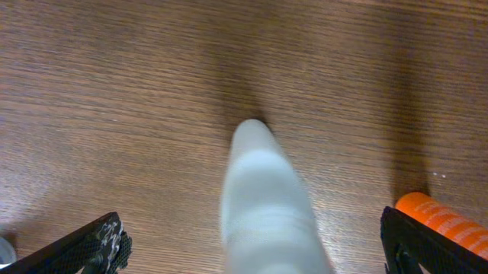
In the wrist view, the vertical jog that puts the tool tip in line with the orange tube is 31 mm down.
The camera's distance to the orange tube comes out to 131 mm.
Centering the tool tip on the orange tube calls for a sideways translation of 121 mm to the right.
